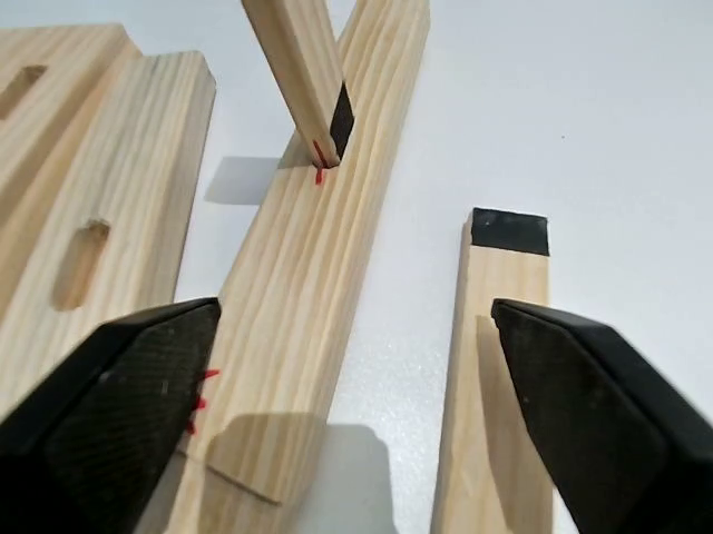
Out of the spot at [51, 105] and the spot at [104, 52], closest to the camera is the spot at [51, 105].
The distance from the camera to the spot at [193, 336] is three inches.
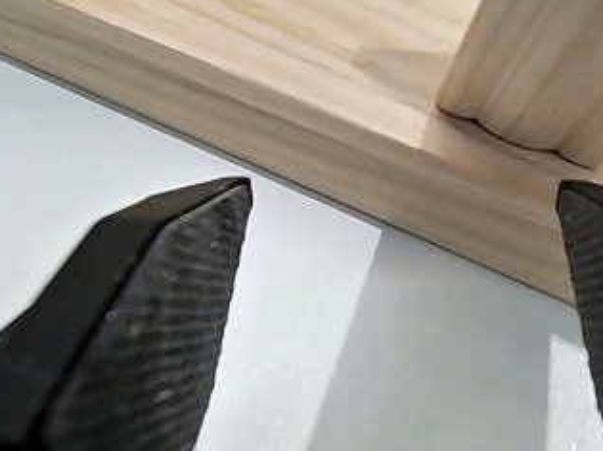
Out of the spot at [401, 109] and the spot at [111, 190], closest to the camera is the spot at [401, 109].
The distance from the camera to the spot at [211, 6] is six inches.
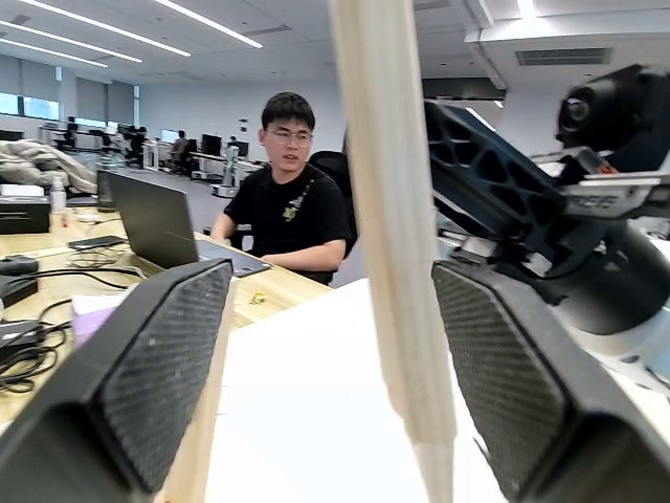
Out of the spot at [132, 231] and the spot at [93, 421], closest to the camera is the spot at [93, 421].
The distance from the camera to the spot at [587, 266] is six inches.
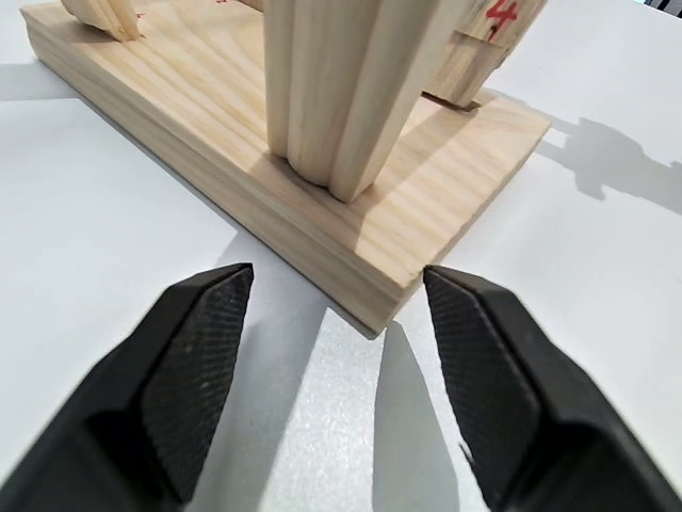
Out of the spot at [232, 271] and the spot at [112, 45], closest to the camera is the spot at [232, 271].
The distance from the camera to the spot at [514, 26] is six inches.
